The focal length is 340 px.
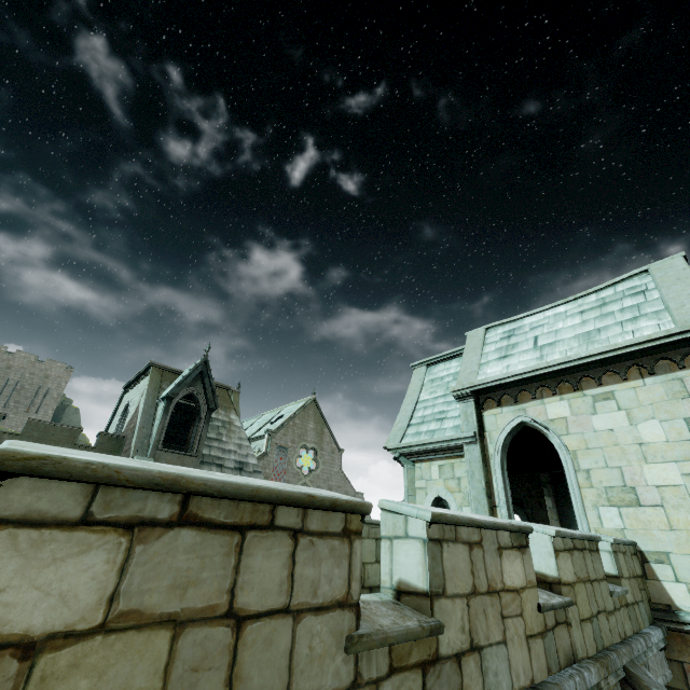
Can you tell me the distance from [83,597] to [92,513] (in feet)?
1.06

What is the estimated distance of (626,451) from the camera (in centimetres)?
845

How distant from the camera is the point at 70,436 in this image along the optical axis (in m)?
18.3

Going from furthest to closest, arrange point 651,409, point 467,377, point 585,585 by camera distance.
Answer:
point 467,377, point 651,409, point 585,585

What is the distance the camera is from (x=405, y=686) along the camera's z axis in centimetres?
240

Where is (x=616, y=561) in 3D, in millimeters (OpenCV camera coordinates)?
(5121, 4082, 6516)

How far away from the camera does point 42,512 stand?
4.74ft

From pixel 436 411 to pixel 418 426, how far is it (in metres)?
0.90

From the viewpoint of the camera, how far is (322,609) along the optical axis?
2.17 meters

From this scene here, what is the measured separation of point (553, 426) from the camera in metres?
9.84

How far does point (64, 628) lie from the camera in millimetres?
1388

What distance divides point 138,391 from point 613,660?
24009 millimetres

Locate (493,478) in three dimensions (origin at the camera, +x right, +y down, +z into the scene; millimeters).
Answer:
(4518, 4058, 10516)

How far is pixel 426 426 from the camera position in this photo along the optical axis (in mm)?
13016

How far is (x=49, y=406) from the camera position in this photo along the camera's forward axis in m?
45.5

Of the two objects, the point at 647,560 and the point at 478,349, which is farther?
the point at 478,349

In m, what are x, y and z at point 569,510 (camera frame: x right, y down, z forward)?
(9.30, 6.85, 14.27)

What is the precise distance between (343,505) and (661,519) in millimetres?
9065

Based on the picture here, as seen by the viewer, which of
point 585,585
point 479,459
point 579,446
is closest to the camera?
point 585,585

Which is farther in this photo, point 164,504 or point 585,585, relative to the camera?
point 585,585

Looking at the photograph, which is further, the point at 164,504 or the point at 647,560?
the point at 647,560

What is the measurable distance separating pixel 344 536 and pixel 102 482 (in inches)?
62.5

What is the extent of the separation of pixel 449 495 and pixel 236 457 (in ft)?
45.8
